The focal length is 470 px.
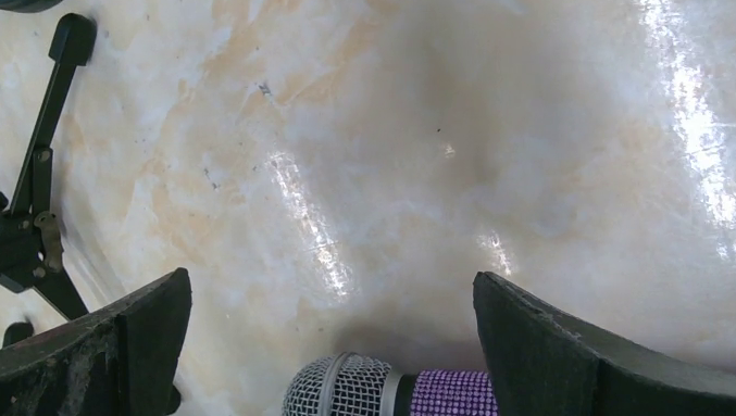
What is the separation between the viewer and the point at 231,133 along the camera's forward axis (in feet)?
0.655

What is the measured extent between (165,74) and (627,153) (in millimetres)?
182

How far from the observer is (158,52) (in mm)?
198

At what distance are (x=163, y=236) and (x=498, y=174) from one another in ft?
0.542

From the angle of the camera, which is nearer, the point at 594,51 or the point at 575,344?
the point at 575,344

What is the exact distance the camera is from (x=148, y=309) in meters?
0.111

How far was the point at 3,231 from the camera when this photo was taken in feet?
0.718

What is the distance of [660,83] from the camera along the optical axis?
144 mm

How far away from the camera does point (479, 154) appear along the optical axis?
0.169 m

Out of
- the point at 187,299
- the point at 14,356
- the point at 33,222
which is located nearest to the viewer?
the point at 14,356

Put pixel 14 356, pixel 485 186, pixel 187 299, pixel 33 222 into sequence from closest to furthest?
pixel 14 356, pixel 187 299, pixel 485 186, pixel 33 222

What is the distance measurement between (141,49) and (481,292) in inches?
6.82

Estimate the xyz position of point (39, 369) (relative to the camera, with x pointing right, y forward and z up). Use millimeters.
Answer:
(-52, 70, -26)

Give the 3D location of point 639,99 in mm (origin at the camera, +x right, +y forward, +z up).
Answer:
(83, 147, 33)

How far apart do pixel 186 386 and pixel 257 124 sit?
0.169 m

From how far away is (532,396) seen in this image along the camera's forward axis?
10.5cm

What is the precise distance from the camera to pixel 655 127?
0.488ft

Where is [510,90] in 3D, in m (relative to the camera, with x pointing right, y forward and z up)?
(0.047, 0.158, 0.039)

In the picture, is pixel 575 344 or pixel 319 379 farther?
pixel 319 379

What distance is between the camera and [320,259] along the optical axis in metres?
0.206

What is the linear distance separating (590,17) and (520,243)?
0.254 feet

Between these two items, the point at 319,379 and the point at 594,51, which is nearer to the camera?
the point at 594,51

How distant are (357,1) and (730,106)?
119 millimetres
